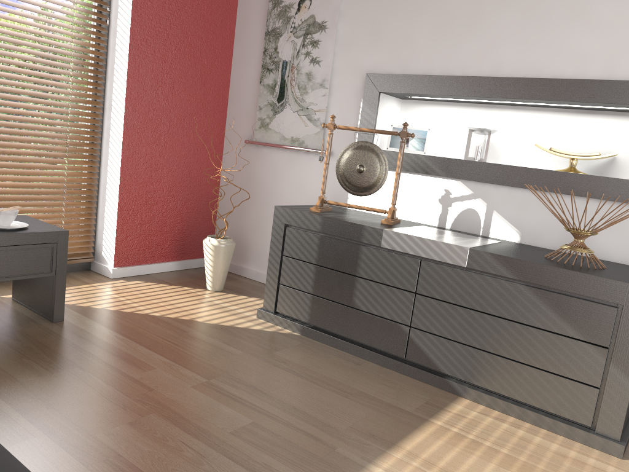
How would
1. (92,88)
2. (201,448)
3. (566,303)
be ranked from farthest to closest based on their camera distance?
(92,88) → (566,303) → (201,448)

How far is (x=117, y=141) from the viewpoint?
3191mm

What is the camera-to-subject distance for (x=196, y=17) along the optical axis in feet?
11.2

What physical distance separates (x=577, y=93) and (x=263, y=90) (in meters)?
1.89

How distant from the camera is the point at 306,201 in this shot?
339cm

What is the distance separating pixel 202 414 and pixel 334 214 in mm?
1271

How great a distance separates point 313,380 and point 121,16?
7.61 feet

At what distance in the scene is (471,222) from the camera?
109 inches

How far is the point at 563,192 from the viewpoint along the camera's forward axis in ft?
8.13

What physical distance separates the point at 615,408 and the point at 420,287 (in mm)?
830

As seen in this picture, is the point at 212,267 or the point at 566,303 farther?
the point at 212,267

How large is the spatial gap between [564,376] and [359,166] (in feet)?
4.32

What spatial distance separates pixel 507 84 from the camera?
2.60 m

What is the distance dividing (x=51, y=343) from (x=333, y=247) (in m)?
1.28

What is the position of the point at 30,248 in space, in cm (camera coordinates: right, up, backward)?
(-121, -5, -231)

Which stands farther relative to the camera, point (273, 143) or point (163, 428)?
point (273, 143)

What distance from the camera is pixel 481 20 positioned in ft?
8.78

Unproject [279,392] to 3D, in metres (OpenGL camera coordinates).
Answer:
(-0.13, -0.59, -2.06)

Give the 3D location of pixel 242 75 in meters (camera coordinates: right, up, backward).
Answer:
(-0.48, 1.07, -3.65)

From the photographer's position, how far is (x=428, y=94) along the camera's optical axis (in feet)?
9.37

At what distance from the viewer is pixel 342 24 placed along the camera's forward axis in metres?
3.16

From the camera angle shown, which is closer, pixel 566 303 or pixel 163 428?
pixel 163 428

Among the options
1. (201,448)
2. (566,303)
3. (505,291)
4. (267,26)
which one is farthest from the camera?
(267,26)
